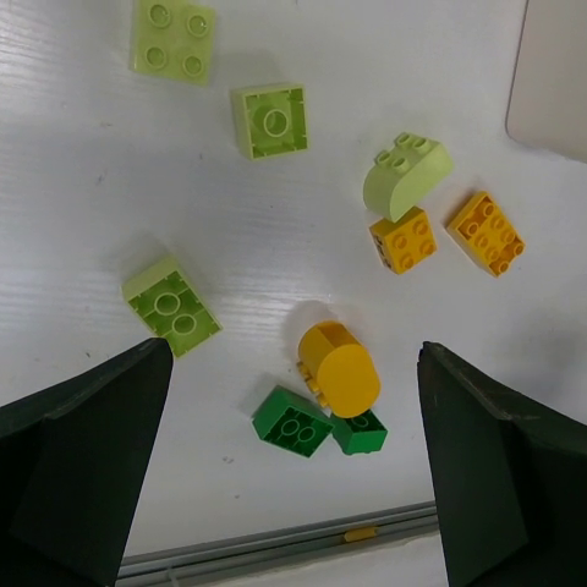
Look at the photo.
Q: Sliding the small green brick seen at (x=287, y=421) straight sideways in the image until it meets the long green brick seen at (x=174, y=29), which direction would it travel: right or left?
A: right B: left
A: B: left
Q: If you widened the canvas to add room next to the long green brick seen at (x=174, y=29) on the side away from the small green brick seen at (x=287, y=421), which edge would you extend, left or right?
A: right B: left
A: B: left
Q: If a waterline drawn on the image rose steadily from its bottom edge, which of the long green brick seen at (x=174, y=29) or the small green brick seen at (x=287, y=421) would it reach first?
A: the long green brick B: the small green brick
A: B: the small green brick
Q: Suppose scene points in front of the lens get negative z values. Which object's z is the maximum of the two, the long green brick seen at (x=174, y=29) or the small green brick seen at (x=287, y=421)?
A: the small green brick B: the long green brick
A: B: the long green brick
